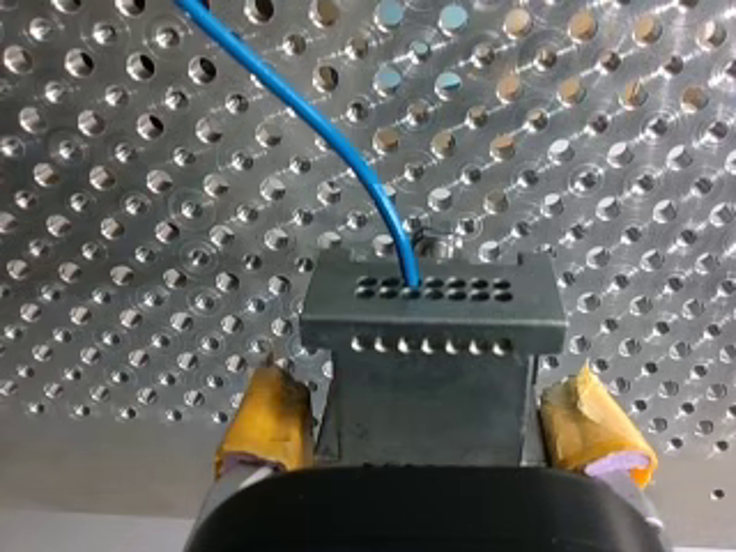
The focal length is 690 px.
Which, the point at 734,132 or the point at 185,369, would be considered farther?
the point at 185,369

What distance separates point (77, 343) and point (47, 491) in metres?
0.096

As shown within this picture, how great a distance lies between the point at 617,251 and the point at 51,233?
211 millimetres

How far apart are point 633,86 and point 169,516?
0.286 meters

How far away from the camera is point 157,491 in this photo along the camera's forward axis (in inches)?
13.29

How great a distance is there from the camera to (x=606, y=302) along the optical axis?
26.3cm

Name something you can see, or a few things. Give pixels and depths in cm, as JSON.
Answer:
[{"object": "dark grey connector", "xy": [433, 334], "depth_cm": 13.3}]

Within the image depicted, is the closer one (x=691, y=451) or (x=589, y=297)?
(x=589, y=297)

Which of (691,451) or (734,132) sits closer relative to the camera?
(734,132)

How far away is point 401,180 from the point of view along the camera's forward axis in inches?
9.67

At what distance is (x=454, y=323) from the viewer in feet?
0.432

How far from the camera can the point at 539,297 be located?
0.441ft

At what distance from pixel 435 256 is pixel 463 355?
120mm

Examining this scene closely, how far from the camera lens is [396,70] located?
0.227m

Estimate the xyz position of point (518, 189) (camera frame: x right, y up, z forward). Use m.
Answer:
(0.053, 0.031, 0.243)

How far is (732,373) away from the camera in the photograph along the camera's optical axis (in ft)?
0.897

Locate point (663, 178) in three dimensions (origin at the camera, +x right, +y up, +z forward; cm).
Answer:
(10.3, 3.4, 23.6)

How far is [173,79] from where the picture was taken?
235 millimetres
